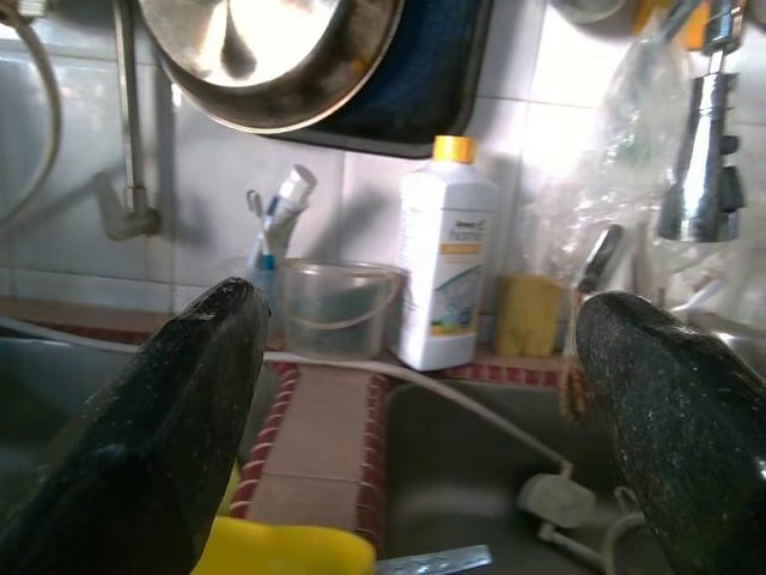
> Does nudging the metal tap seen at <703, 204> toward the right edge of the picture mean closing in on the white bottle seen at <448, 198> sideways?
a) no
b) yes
a
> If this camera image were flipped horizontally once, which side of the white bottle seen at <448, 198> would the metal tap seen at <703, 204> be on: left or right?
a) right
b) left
b
